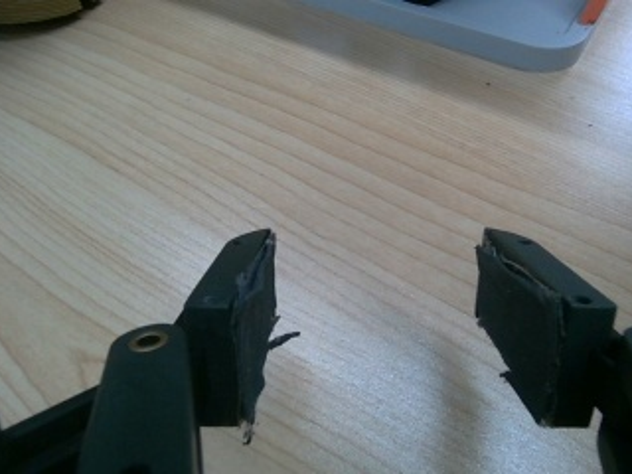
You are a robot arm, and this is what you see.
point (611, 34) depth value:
20.8 cm
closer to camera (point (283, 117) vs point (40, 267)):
Point (40, 267)
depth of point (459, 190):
15.7 cm
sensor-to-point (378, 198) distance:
15.8 cm
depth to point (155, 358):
6.2 cm
